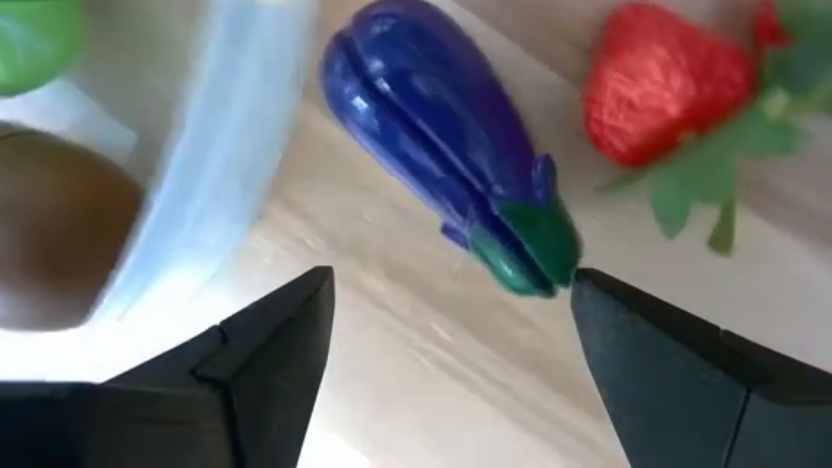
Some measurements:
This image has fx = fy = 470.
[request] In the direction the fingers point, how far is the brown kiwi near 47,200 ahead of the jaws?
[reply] 0.3in.
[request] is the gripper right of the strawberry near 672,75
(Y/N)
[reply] N.
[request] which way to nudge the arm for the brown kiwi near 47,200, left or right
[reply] Left.
